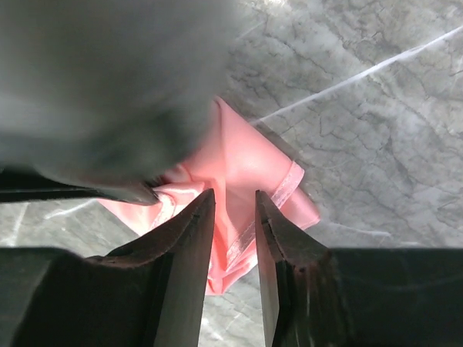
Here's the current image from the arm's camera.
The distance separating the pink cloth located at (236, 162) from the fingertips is 18 mm.
